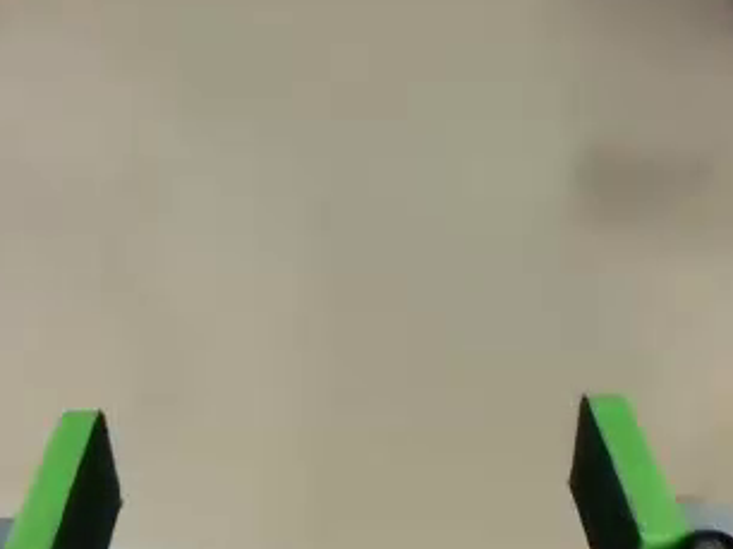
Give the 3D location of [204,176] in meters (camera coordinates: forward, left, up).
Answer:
(0.446, 0.084, 0.051)

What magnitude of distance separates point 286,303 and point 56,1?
217 millimetres

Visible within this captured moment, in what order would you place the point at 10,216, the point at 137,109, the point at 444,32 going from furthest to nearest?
the point at 10,216, the point at 137,109, the point at 444,32

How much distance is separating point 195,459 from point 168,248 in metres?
0.12

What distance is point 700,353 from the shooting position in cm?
37.9

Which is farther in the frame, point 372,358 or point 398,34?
point 372,358

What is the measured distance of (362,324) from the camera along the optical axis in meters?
0.43

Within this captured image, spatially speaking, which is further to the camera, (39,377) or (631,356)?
(39,377)

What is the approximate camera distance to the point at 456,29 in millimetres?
384

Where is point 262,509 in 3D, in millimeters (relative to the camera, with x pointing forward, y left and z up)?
(478, 58, -134)

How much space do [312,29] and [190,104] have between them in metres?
0.08

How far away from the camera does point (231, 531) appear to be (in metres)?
0.49

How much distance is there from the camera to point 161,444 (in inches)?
19.39

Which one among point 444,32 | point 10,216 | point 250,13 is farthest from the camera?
point 10,216

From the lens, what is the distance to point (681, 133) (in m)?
0.36

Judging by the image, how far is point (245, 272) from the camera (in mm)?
449

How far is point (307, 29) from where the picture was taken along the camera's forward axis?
0.41m

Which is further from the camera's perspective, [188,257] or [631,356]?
[188,257]

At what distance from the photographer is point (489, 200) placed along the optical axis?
397 millimetres

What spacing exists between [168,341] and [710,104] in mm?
307

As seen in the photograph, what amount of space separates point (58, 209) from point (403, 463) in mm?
243

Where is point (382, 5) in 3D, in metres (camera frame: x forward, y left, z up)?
(0.393, -0.008, 0.125)

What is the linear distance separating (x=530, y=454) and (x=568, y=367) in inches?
1.93
